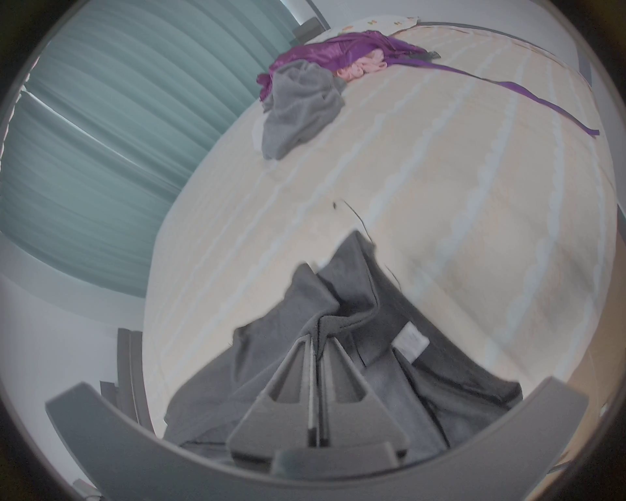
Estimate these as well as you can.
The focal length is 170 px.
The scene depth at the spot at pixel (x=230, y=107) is 0.914 m.
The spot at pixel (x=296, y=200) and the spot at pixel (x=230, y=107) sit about 1.315 m from each other.
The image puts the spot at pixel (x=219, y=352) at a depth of 0.208 m.
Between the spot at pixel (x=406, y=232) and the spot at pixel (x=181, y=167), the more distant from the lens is the spot at pixel (x=181, y=167).
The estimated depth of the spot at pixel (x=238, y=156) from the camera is 0.448 m.
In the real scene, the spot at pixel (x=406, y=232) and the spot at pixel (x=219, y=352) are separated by 0.286 m, point to point.
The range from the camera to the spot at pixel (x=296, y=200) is 0.226 m.
